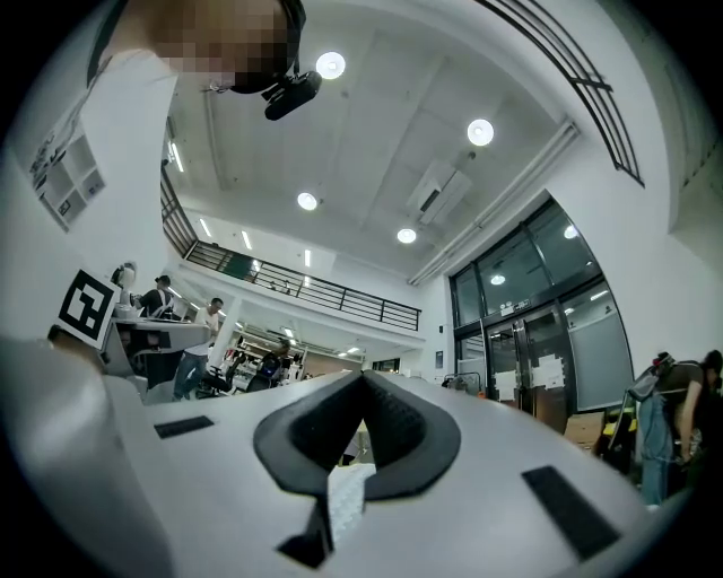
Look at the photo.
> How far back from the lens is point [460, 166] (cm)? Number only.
339.5
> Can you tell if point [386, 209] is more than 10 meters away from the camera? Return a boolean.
False
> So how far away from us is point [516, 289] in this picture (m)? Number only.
2.981
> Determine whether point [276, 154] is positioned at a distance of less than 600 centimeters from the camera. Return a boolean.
True
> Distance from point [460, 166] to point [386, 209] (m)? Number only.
2.375
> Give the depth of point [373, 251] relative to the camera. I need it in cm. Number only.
590.9
